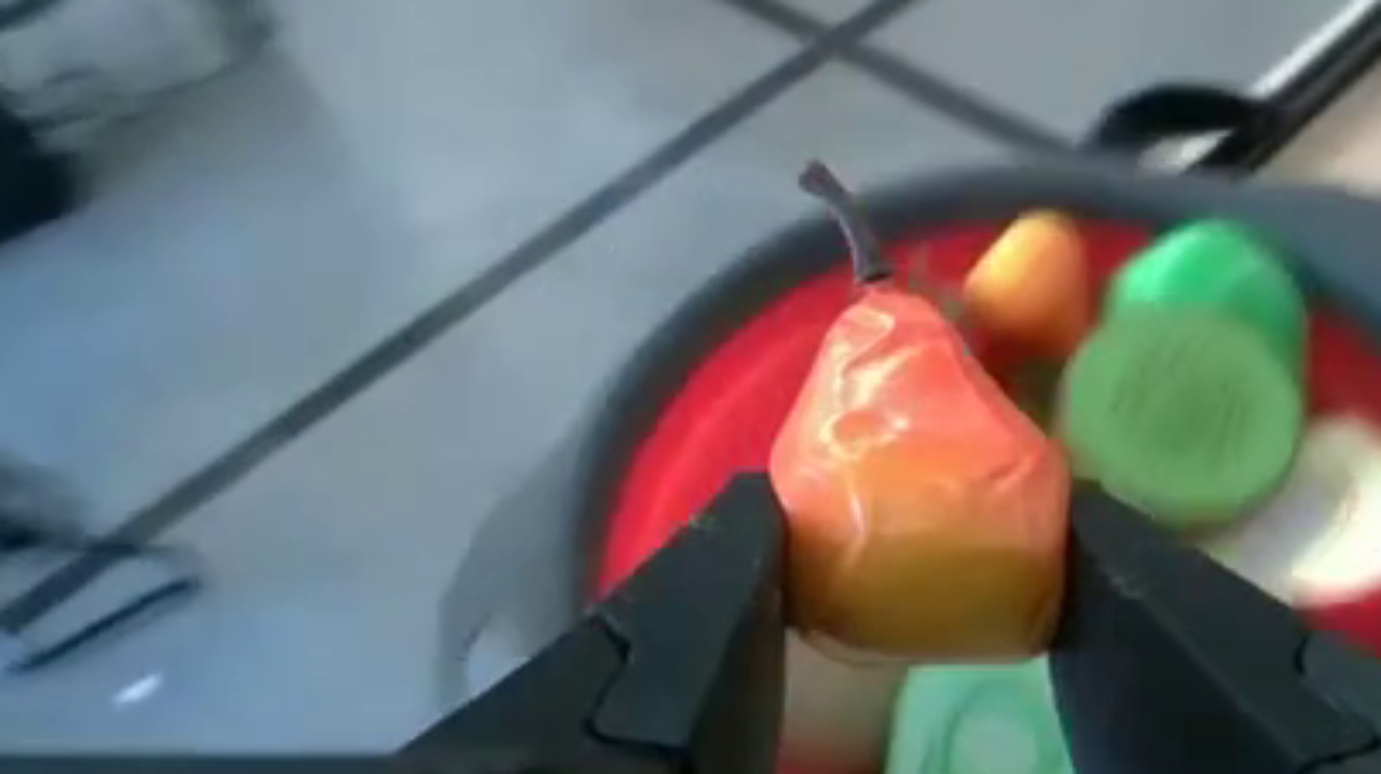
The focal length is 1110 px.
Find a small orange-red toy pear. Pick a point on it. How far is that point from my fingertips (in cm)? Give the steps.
Where the fingertips would meet: pixel (908, 543), depth ~ 11.0 cm
Small orange-red toy pear: pixel (923, 481), depth ~ 9.2 cm
Ahead = object depth - fingertip depth = 9.2 - 11.0 = -1.8 cm
Right of the fingertips ~ 0.0 cm
Down from the fingertips ~ -0.8 cm
Total distance = sqrt(ahead**2 + right**2 + down**2) = sqrt((-1.8)**2 + 0.0**2 + (-0.8)**2) = 2.0 cm
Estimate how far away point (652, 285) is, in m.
1.898
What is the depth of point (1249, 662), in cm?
6.9
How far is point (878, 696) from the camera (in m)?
0.238
